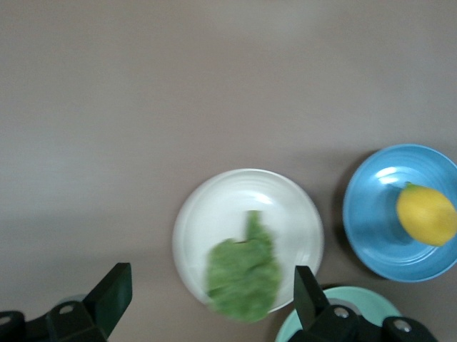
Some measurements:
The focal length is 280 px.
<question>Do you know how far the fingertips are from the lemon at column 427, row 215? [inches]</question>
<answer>Something like 12.0 in.</answer>
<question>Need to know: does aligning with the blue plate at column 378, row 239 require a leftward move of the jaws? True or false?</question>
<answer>false</answer>
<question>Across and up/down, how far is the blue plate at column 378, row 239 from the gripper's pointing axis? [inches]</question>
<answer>Move 8.9 in to the right and 2.1 in down.</answer>
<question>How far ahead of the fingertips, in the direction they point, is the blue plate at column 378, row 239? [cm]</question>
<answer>The blue plate at column 378, row 239: 23.3 cm.</answer>
